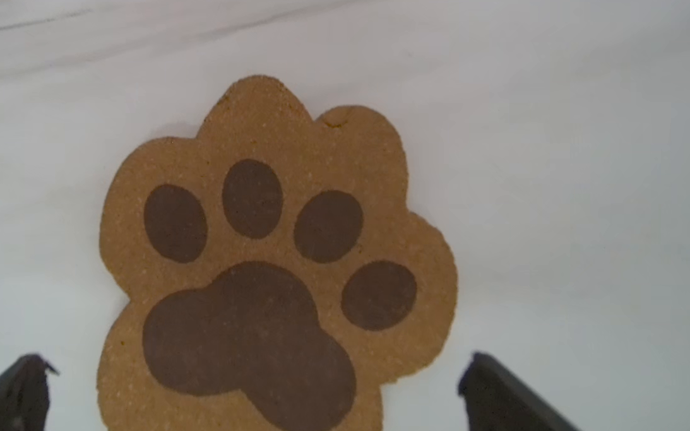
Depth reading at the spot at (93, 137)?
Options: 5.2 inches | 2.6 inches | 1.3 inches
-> 5.2 inches
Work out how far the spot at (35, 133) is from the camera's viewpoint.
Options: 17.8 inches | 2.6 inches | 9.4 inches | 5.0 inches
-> 5.0 inches
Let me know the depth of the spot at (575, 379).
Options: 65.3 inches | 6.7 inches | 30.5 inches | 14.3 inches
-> 6.7 inches
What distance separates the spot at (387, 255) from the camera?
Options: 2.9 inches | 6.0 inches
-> 6.0 inches
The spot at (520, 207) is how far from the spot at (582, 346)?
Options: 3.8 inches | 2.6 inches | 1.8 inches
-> 1.8 inches
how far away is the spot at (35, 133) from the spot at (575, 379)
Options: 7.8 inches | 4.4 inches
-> 7.8 inches
